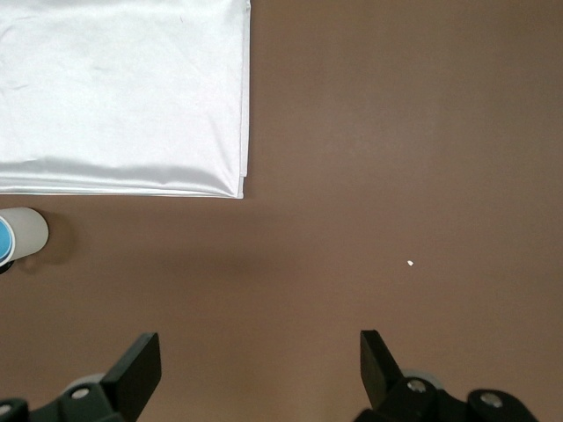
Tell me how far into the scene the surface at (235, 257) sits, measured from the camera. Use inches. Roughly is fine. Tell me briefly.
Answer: Approximately 24 inches.
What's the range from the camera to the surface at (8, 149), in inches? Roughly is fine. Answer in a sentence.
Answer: It's 24 inches away.
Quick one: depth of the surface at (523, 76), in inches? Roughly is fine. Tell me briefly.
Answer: Looks like 22 inches.
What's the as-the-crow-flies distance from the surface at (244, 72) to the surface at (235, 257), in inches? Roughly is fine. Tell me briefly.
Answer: About 13 inches, straight-line.
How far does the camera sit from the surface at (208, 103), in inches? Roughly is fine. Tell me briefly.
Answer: Approximately 23 inches.
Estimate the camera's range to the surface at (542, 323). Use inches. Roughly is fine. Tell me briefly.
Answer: Somewhere near 24 inches.
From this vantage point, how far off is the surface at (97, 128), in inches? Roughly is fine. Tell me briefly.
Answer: Roughly 23 inches.
